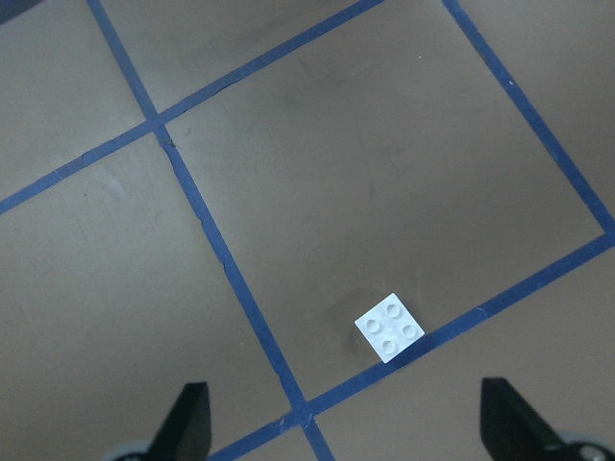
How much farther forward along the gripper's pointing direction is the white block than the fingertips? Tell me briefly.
It's 120 millimeters.
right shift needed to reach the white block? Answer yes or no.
yes
